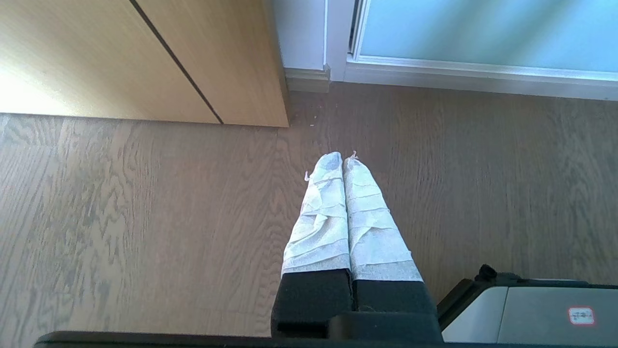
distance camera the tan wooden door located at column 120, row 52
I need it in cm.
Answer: 46.5
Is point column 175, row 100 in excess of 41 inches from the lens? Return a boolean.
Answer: false
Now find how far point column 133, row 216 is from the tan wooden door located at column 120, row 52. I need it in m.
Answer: 0.362
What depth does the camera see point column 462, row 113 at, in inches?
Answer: 29.1
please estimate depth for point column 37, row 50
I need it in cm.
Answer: 46.9
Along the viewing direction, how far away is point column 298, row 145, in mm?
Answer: 724
